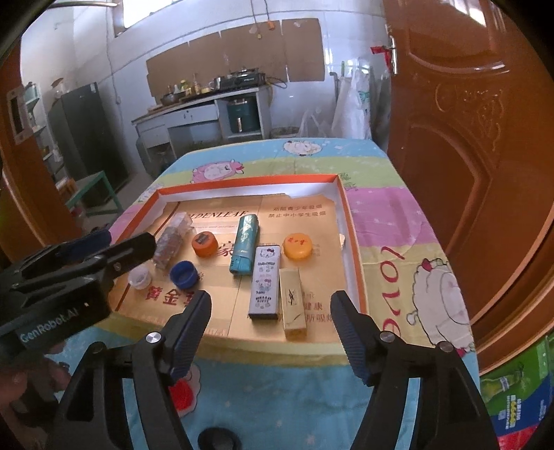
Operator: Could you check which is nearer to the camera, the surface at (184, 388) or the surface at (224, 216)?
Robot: The nearer to the camera, of the surface at (184, 388) and the surface at (224, 216), is the surface at (184, 388).
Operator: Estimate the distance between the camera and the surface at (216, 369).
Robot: The depth of the surface at (216, 369) is 5.6 inches.
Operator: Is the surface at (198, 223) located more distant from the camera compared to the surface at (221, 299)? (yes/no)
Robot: yes
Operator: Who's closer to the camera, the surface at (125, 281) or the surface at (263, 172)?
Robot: Between the surface at (125, 281) and the surface at (263, 172), the one closer to the camera is the surface at (125, 281).
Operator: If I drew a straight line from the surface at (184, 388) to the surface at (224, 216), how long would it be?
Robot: The real-world distance between the surface at (184, 388) and the surface at (224, 216) is approximately 8.7 inches.
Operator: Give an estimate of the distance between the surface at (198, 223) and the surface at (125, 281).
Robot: The distance of the surface at (198, 223) from the surface at (125, 281) is about 5.1 inches.
